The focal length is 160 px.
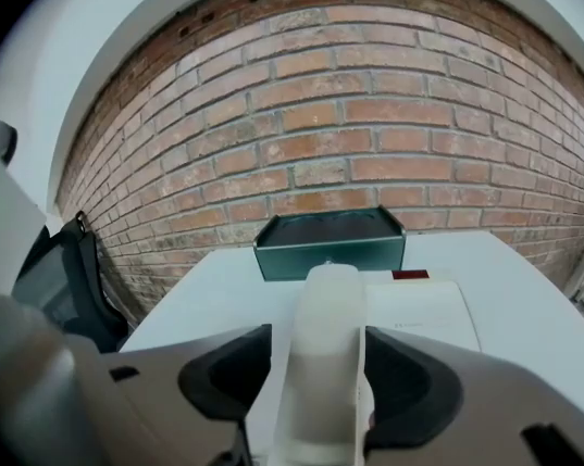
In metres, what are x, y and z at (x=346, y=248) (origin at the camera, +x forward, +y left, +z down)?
(0.240, -0.083, 0.023)

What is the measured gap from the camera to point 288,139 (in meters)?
0.325

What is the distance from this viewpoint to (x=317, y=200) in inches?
14.40

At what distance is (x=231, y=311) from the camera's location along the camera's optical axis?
0.251m

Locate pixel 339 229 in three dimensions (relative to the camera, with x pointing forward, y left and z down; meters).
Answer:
(0.280, -0.084, -0.006)

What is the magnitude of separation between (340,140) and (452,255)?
335 mm

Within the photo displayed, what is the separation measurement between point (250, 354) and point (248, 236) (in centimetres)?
39.8

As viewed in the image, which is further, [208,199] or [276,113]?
[208,199]

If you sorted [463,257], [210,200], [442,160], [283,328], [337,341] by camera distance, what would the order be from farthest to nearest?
1. [210,200]
2. [442,160]
3. [463,257]
4. [283,328]
5. [337,341]

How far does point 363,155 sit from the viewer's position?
0.993ft

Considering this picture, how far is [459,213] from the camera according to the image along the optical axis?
286mm

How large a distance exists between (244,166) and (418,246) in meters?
0.434

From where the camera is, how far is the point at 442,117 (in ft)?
0.729

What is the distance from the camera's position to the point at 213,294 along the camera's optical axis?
299 millimetres

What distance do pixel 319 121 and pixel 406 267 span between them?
33.2cm

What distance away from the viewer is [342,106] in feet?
0.899

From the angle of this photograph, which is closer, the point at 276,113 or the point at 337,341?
the point at 337,341

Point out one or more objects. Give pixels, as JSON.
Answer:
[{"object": "handset", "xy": [333, 297]}]
